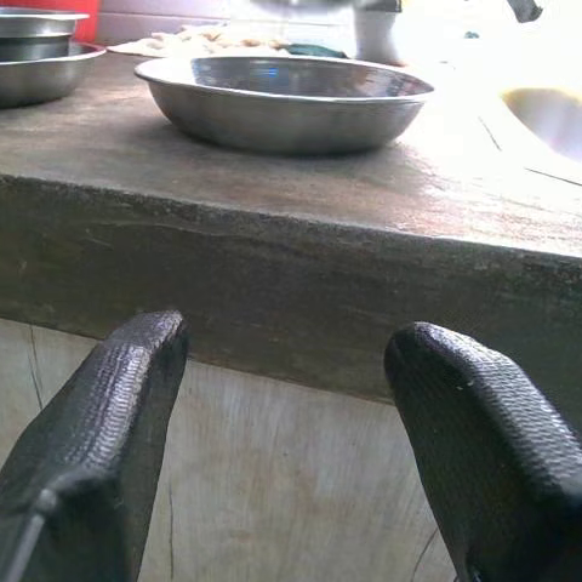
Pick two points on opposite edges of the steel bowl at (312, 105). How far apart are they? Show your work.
Actual size ≈ 13.0 cm
Edges: (158, 105), (422, 105)
Size in the image = 422 - 158 = 264 px
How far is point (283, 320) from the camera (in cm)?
20.0
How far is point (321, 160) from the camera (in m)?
0.238
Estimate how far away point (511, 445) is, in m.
0.063
